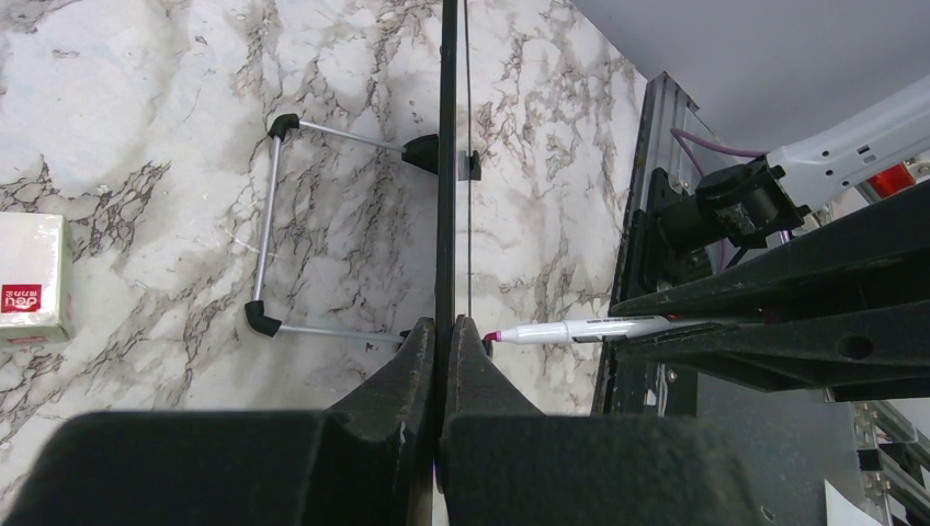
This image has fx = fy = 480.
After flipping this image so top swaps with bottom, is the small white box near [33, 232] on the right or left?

Left.

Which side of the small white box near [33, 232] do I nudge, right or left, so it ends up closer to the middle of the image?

Left.

